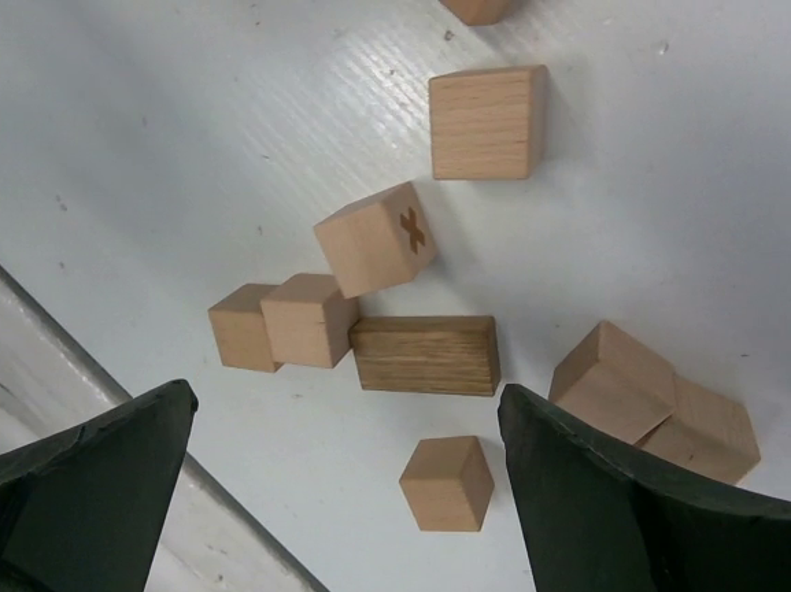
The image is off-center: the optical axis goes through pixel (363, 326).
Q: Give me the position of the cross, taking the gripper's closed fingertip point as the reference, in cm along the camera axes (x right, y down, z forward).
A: (1.0, -4.8, 3.7)
